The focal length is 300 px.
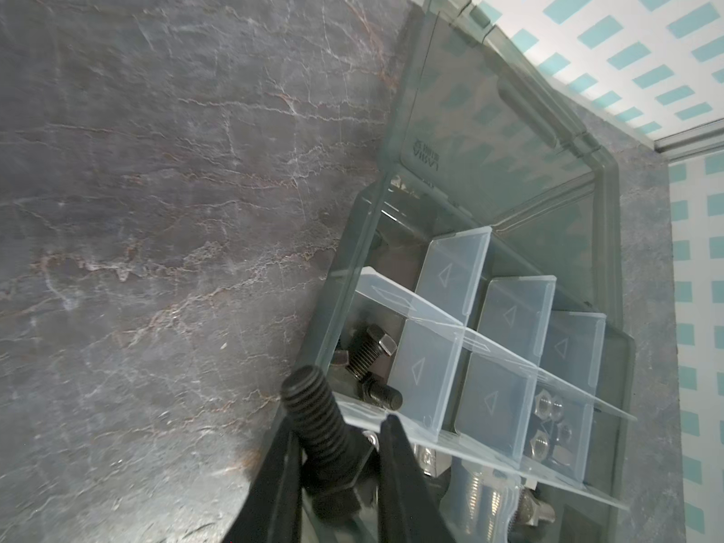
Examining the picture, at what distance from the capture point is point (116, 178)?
0.489ft

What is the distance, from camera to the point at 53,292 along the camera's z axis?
13.5 cm

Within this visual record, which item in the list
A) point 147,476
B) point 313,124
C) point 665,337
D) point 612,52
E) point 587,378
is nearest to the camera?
point 147,476

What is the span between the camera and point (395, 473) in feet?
0.206

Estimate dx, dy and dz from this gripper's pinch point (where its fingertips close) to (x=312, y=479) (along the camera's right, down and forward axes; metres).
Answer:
(-0.004, -0.003, -0.024)

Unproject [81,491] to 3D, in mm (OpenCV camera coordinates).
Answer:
(-135, 98, 138)

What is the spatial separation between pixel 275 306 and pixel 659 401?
0.528 meters

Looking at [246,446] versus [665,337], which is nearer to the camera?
[246,446]

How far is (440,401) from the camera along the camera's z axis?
17.6 centimetres

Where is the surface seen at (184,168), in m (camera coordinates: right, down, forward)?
(-0.102, -0.056, 0.165)

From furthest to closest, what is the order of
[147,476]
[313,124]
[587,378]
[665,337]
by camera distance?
[665,337]
[587,378]
[313,124]
[147,476]

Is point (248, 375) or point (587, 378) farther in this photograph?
point (587, 378)

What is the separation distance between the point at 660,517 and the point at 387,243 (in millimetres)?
506

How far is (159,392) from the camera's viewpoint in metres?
0.155

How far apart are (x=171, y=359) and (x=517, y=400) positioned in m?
0.220

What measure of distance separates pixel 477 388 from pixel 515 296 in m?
0.074

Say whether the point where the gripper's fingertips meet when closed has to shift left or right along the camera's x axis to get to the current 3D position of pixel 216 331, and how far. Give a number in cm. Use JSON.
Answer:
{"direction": "left", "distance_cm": 7.7}

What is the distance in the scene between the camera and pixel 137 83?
0.509 ft

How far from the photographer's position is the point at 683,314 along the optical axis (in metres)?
0.509

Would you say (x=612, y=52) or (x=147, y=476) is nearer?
(x=147, y=476)

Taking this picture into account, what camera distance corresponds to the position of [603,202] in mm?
371

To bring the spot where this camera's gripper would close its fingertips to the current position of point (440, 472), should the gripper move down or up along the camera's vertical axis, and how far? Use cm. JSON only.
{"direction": "down", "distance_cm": 8.6}

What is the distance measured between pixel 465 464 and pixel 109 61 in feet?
1.078

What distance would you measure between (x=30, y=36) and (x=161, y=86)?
0.187 ft

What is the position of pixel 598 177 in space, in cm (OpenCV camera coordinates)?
(27.9, -10.5, 38.1)

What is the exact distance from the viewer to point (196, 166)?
0.552 ft

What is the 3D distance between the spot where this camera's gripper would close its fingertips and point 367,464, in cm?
2.0
